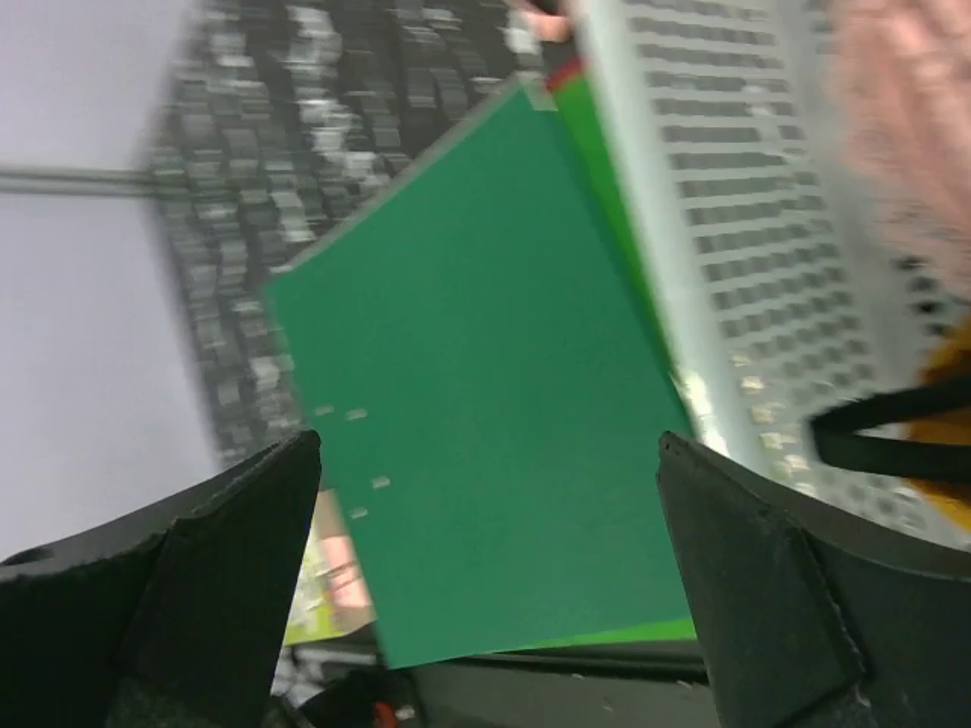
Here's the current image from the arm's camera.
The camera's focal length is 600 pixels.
the bag at 932,458 L/R: Right
